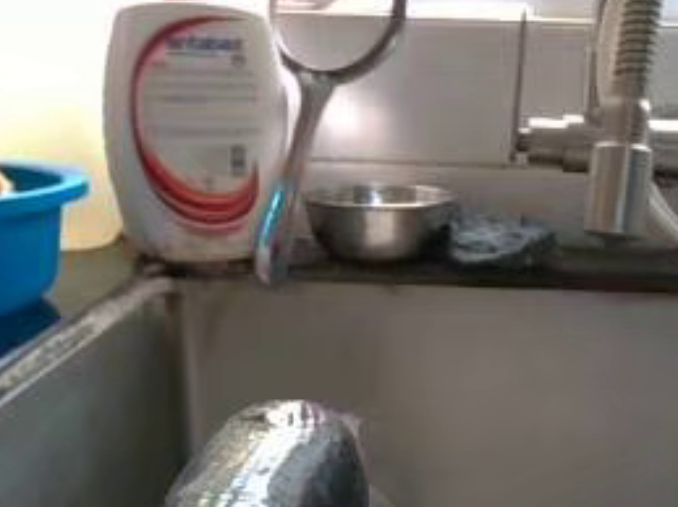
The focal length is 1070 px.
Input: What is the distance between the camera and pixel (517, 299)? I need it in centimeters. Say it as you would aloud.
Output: Fifty-six centimetres
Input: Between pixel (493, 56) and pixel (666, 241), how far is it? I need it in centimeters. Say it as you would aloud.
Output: Fourteen centimetres
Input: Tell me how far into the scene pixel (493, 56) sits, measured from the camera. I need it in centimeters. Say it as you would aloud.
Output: Fifty-nine centimetres
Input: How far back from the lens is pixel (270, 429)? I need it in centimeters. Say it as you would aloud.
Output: Nine centimetres
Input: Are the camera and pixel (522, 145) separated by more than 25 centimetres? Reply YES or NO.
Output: YES
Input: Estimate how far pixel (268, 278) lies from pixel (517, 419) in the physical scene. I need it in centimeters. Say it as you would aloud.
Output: Sixteen centimetres
